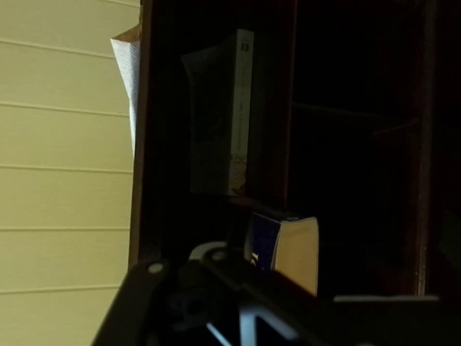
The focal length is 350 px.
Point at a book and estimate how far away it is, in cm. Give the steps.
Location: (217, 65)
Endpoints: (210, 193), (217, 45)
Size in the image = √((217 - 210)² + (193 - 45)²) = 148 px
Real size ≈ 19.1 cm
Depth = focal length × real size / size in the image = 350 × 19.1 / 148 = 45.2 cm
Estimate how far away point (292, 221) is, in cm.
23.6
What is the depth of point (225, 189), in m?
0.42
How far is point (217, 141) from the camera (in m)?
0.45
